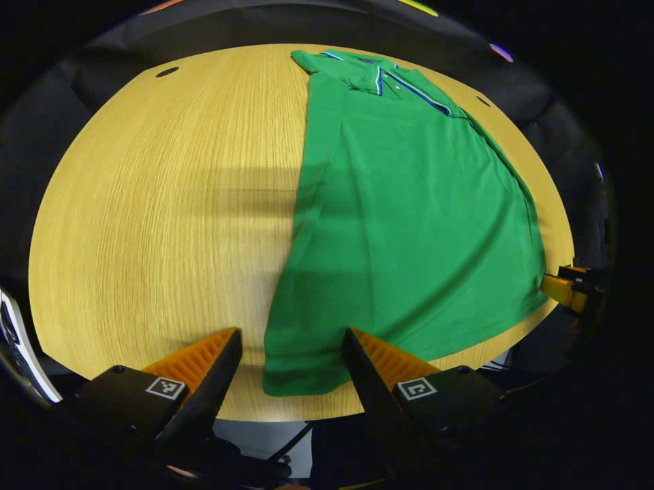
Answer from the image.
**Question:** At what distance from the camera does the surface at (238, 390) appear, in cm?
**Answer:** around 11 centimeters

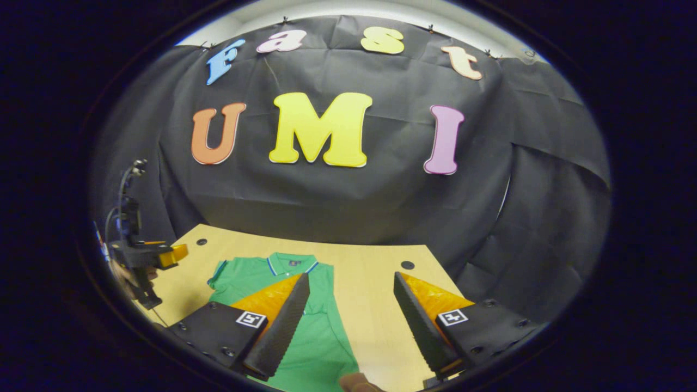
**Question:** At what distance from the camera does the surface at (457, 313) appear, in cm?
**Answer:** around 6 centimeters

